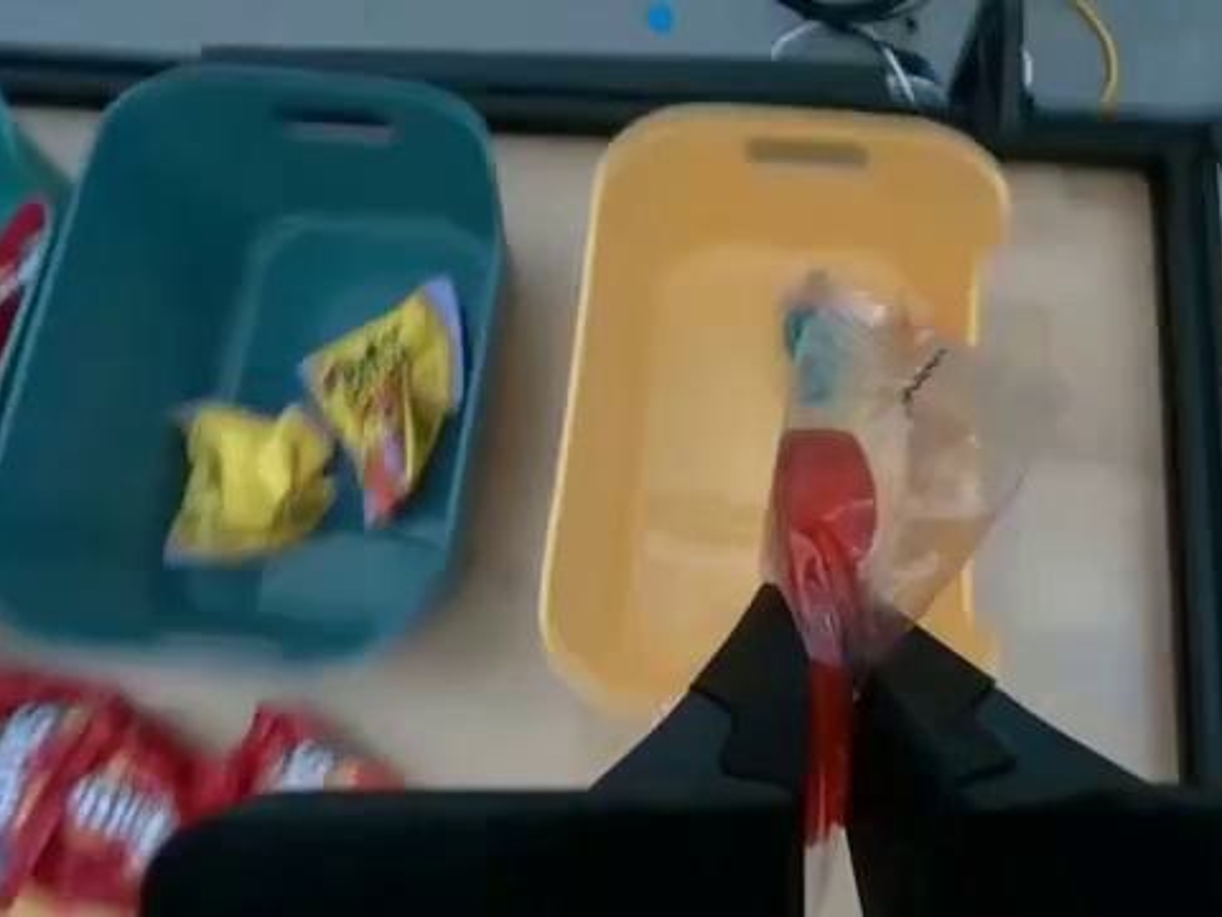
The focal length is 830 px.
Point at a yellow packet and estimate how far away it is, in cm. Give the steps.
Position in the image: (258, 497)
Edge pixels: (189, 482), (332, 482)
Size in the image = 332 - 189 = 143 px
Real size ≈ 5.5 cm
Distance = focal length · real size / size in the image = 830 · 5.5 / 143 = 31.9 cm
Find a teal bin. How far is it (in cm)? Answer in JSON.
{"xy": [286, 192], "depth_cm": 34.6}
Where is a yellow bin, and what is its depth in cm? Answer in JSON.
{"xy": [749, 194], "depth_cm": 32.5}
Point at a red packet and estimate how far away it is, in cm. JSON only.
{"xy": [8, 263], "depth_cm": 34.3}
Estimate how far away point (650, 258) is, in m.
0.340
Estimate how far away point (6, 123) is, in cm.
30.2
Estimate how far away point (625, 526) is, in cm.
32.8
